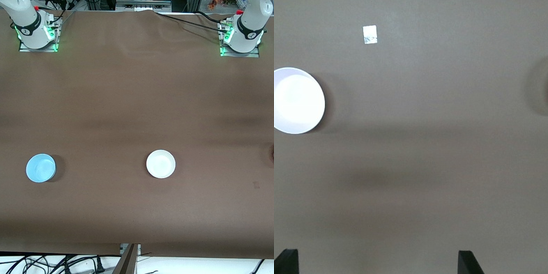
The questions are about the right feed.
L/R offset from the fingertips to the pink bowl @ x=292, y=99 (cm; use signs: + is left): 19.2
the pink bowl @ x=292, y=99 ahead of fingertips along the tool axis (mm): 370
